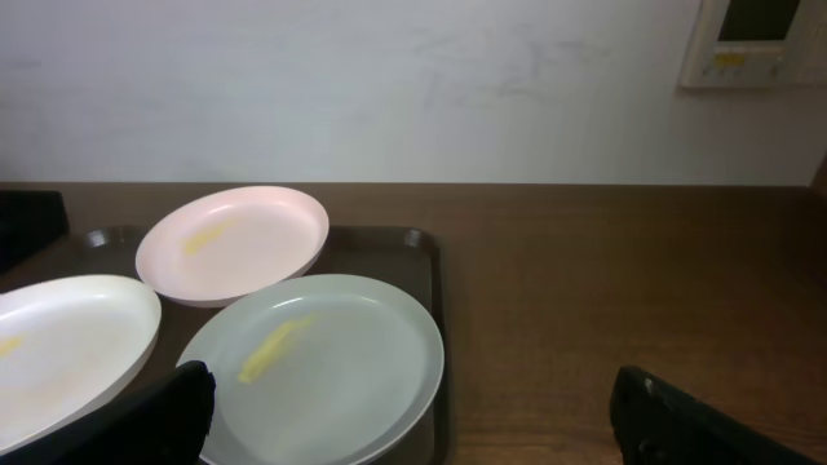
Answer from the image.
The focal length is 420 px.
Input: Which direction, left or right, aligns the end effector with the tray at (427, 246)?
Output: Right
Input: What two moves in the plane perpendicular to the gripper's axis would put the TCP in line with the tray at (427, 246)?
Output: Right 1.7 centimetres and down 13.6 centimetres
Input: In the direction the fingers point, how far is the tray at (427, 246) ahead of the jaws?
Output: Roughly 34.3 centimetres
